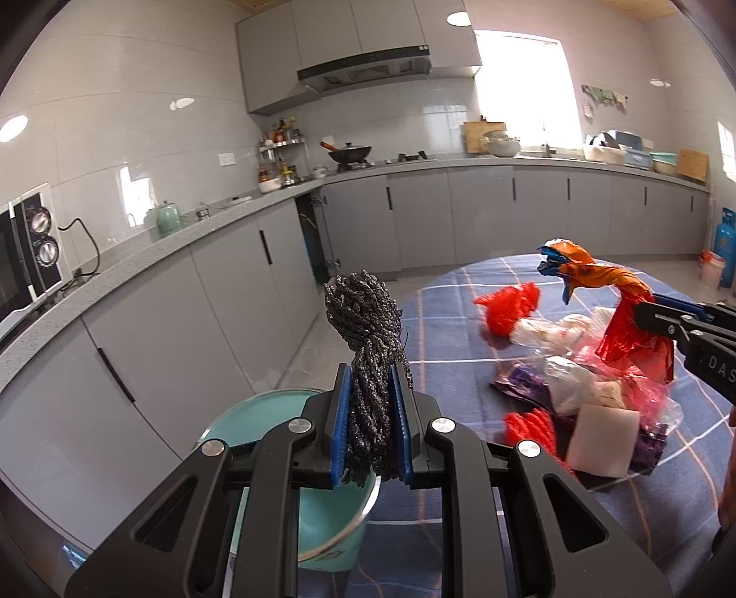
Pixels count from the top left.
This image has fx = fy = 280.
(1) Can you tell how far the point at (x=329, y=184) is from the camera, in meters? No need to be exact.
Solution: 1.75 meters
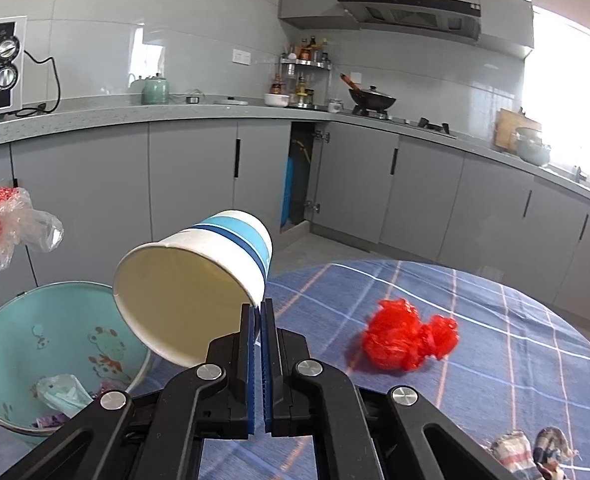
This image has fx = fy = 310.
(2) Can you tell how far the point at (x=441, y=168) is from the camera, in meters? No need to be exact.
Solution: 1.54 meters
